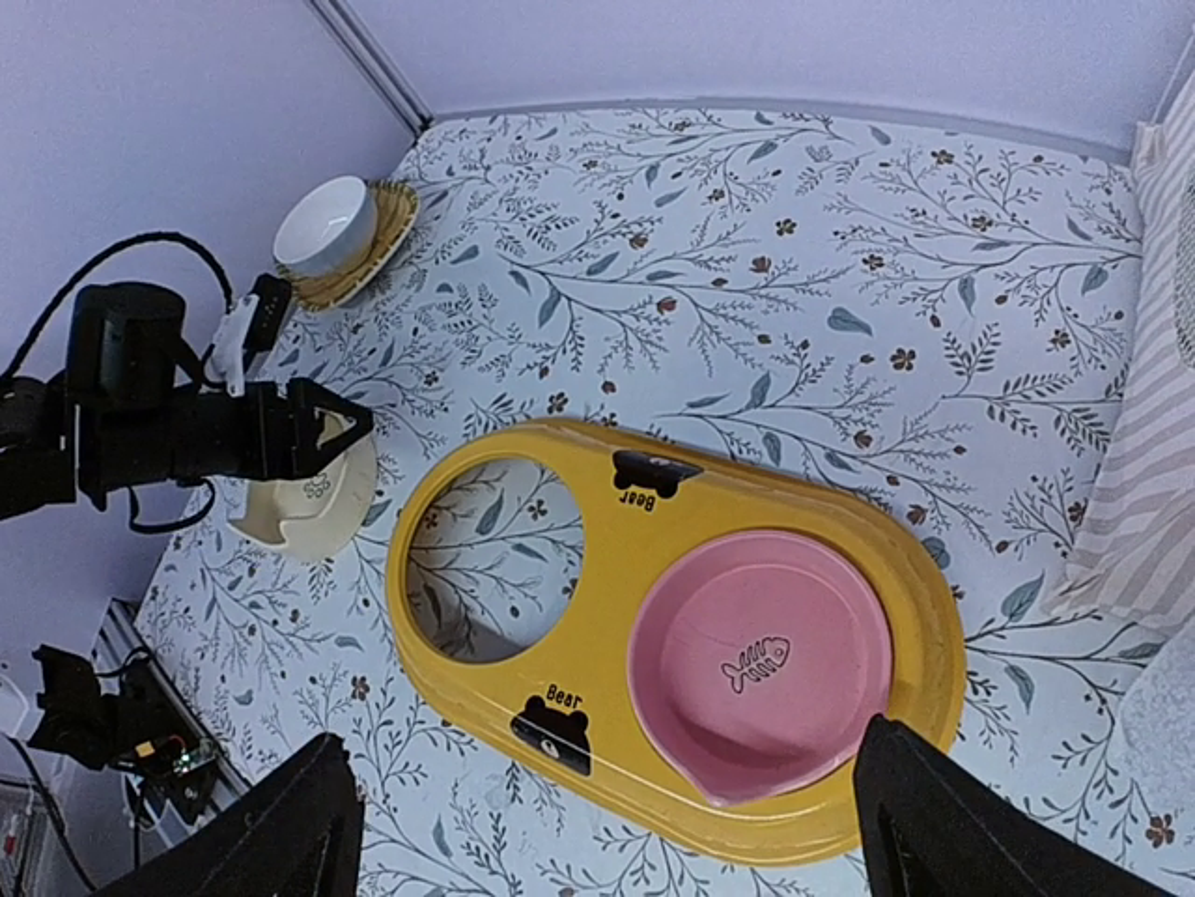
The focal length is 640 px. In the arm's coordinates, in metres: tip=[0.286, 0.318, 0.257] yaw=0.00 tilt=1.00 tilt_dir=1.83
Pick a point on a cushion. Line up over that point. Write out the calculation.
Cushion: at (1130, 565)
Going straight down, the gripper lands at: (784, 756)
Offset right in the picture ~ 0.173 m
Offset up in the picture ~ 0.051 m
Picture right, in the arm's axes = (cos(yaw), sin(yaw)) = (cos(0.00), sin(0.00)) = (1.000, 0.000)
Picture up, in the arm's axes = (-sin(yaw), cos(yaw)) = (0.000, 1.000)
Move = offset right * picture right + offset up * picture up = 0.173 * (1.000, 0.000) + 0.051 * (0.000, 1.000) = (0.173, 0.051) m
Target = tip + move = (0.286, 0.318) + (0.173, 0.051) = (0.459, 0.369) m
Length of the move = sqrt(0.173**2 + 0.051**2) = 0.180 m
Lined up before moving (within 0.02 m)? 0.180 >= 0.02, so no
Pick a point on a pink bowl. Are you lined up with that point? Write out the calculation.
Pink bowl: at (760, 645)
Going straight down, the gripper lands at: (784, 756)
Offset right in the picture ~ -0.006 m
Offset up in the picture ~ 0.059 m
Picture right, in the arm's axes = (cos(yaw), sin(yaw)) = (cos(0.00), sin(0.00)) = (1.000, 0.000)
Picture up, in the arm's axes = (-sin(yaw), cos(yaw)) = (0.000, 1.000)
Move = offset right * picture right + offset up * picture up = -0.006 * (1.000, 0.000) + 0.059 * (0.000, 1.000) = (-0.006, 0.059) m
Target = tip + move = (0.286, 0.318) + (-0.006, 0.059) = (0.280, 0.377) m
Length of the move = sqrt((-0.006)**2 + 0.059**2) = 0.059 m
Lined up (within 0.02 m)? 0.059 >= 0.02, so no
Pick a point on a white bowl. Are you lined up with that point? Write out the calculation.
White bowl: at (305, 518)
Going straight down, the gripper lands at: (784, 756)
Offset right in the picture ~ -0.330 m
Offset up in the picture ~ 0.175 m
Picture right, in the arm's axes = (cos(yaw), sin(yaw)) = (cos(0.00), sin(0.00)) = (1.000, 0.000)
Picture up, in the arm's axes = (-sin(yaw), cos(yaw)) = (0.000, 1.000)
Move = offset right * picture right + offset up * picture up = -0.330 * (1.000, 0.000) + 0.175 * (0.000, 1.000) = (-0.330, 0.175) m
Target = tip + move = (0.286, 0.318) + (-0.330, 0.175) = (-0.044, 0.493) m
Length of the move = sqrt((-0.330)**2 + 0.175**2) = 0.374 m
Lined up (within 0.02 m)? 0.374 >= 0.02, so no
